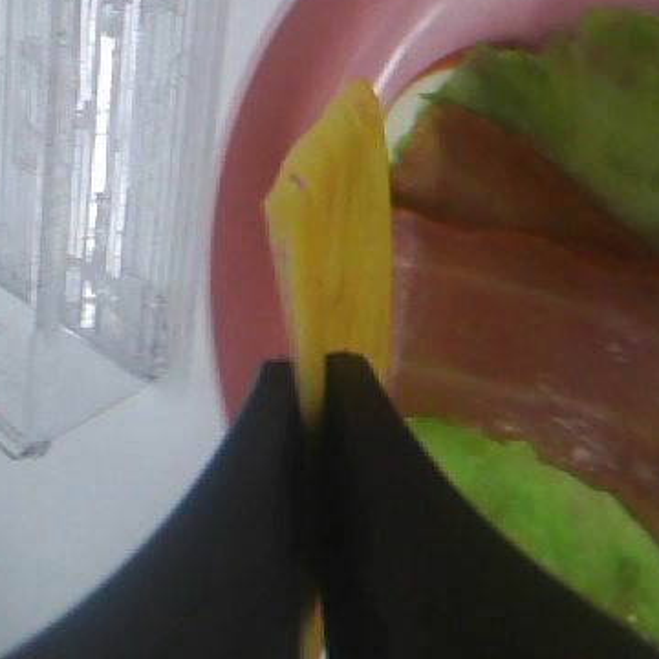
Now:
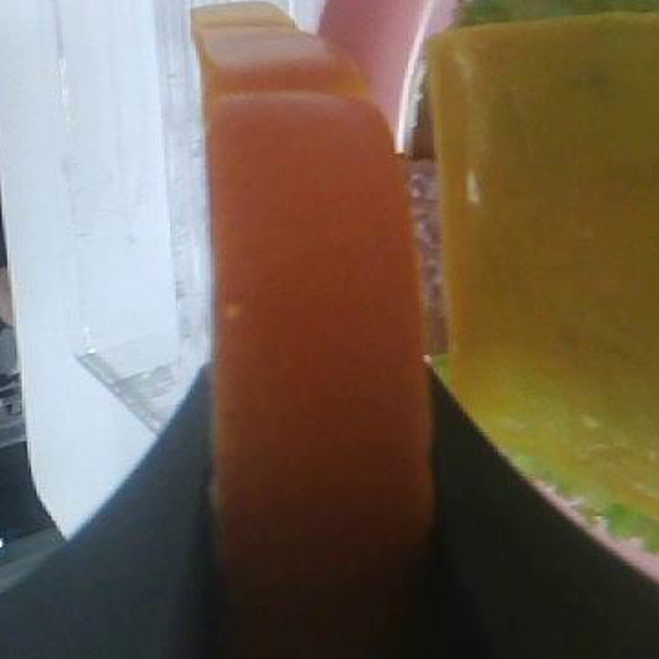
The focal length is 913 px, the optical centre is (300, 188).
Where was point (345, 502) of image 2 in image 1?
moved
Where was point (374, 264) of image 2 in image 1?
moved
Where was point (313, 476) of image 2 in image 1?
moved
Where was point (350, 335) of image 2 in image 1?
moved
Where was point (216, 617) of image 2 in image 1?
on the gripper
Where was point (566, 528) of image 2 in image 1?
on the gripper
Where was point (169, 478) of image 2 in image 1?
on the gripper
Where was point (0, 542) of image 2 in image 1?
out of view
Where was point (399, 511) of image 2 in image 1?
on the gripper
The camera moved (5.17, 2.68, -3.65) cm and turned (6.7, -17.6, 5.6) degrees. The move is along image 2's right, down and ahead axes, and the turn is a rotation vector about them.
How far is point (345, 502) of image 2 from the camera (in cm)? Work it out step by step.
Same point in image 1: it moved, so can't triangulate
Depth by eye ≈ 7.6 cm
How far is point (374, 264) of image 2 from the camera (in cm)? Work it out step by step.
Same point in image 1: it moved, so can't triangulate
Depth by eye ≈ 7.9 cm
